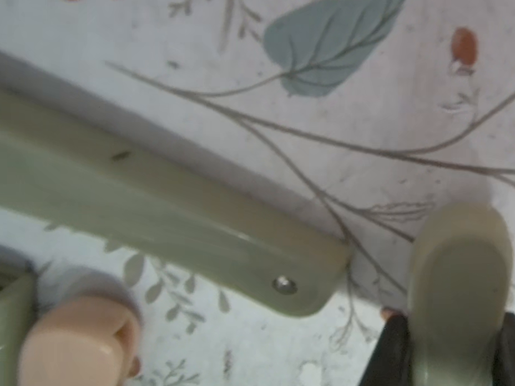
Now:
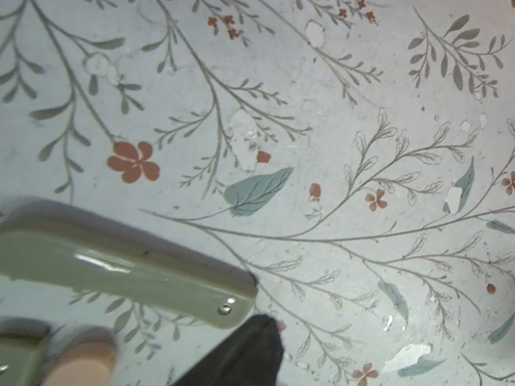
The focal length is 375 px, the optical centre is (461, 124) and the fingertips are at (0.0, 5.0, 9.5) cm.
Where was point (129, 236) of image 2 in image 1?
[104, 119]
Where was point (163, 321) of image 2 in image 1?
[198, 279]
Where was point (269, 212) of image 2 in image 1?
[363, 93]
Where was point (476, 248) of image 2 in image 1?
out of view
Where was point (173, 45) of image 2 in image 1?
out of view
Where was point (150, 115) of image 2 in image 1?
out of view
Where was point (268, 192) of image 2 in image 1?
[358, 44]
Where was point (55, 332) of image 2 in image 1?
[42, 271]
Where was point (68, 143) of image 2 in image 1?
out of view
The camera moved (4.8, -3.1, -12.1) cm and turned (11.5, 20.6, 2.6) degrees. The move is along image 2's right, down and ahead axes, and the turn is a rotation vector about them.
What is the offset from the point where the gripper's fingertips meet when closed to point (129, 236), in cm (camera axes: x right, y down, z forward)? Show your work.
In image 1: (104, 119)
Lens distortion: small
Without the rotation = (104, 119) rotated by (-11.5, -20.6, -2.6) degrees = (-335, 252)
Shift in x = -335 - 129 = -464 px
Pixels from centre = -335 - 461 = -796 px
Depth = (focal length * move right - pixels from centre * move ahead) / shift = (375 * 4.8 - (-796) * (-12.1)) / (-464) = (1800 - 9631.6) / (-464) = -7831.6 / (-464) = 16.9 cm
Right of the camera: about -15.0 cm
Down from the camera: about 4.8 cm
From the fingertips = (right, down, depth) - fingertips = (-15.0, 4.8, 16.9) - (0.0, 5.0, 9.5) = (-15.0, -0.2, 7.4) cm
Between the fingers? no
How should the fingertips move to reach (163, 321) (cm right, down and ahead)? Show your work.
In image 1: (198, 279)
Lens distortion: small
Without the rotation = (198, 279) rotated by (-11.5, -20.6, -2.6) degrees = (-153, 513)
Shift in x = -153 - 163 = -316 px
Pixels from centre = -153 - 461 = -614 px
Depth = (focal length * move right - pixels from centre * move ahead) / shift = (375 * 4.8 - (-614) * (-12.1)) / (-316) = (1800 - 7429.4) / (-316) = -5629.4 / (-316) = 17.8 cm
Right of the camera: about -14.2 cm
Down from the camera: about 8.8 cm
From the fingertips = (right, down, depth) - fingertips = (-14.2, 8.8, 17.8) - (0.0, 5.0, 9.5) = (-14.2, 3.8, 8.3) cm
Between the fingers? no
